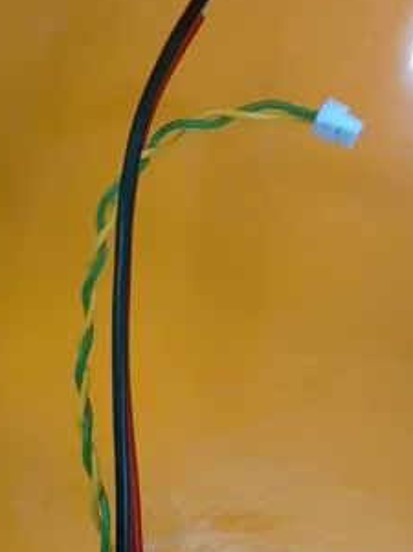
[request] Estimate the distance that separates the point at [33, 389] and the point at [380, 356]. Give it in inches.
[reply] 2.6 in
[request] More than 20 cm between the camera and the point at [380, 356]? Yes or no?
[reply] no
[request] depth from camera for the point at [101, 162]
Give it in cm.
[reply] 12.4 cm
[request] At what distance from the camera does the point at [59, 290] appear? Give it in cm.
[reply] 12.9 cm
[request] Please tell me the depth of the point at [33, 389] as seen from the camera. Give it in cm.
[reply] 13.4 cm
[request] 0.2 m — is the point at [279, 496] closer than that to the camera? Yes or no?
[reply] yes
